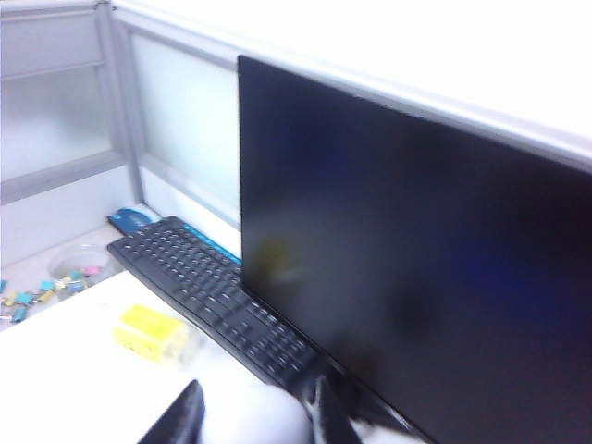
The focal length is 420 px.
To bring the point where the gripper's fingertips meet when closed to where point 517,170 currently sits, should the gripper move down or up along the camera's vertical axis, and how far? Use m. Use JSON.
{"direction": "up", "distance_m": 0.069}

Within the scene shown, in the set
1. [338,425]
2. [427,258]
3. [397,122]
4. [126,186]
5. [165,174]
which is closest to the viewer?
[338,425]

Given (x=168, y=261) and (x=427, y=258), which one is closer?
(x=427, y=258)

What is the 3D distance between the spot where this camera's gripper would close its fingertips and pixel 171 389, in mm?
527

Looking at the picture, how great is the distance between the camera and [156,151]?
2.770ft

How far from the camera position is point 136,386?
563 mm

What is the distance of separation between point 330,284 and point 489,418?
18.8cm

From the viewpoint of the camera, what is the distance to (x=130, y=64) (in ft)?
2.502

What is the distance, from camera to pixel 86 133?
0.816m

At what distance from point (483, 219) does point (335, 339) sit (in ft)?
0.813

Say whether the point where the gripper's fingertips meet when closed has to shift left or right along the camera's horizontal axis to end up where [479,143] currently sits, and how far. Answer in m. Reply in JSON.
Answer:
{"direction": "right", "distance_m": 0.128}

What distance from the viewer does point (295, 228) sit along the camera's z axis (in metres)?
0.457

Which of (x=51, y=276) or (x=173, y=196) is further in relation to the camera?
(x=173, y=196)

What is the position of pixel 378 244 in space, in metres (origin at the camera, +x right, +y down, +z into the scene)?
(0.070, 0.022, 0.379)

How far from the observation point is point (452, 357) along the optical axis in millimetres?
370

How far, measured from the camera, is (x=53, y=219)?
2.684 feet

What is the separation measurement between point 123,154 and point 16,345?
1.363 ft

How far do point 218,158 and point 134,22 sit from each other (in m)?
0.256

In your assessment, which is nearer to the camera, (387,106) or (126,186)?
(387,106)

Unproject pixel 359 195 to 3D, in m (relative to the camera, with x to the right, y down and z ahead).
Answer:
(0.052, -0.022, 0.374)

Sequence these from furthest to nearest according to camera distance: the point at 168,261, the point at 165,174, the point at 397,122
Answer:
the point at 165,174 > the point at 168,261 > the point at 397,122

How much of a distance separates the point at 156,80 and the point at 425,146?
58.1 cm

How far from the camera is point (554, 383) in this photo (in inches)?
12.23

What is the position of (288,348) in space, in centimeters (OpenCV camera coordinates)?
(-1.8, 17.9, 59.0)

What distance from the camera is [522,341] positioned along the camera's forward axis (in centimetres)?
31.6

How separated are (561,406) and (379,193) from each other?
210 mm

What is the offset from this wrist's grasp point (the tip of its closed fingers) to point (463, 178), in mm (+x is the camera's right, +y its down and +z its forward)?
(124, -67, 204)
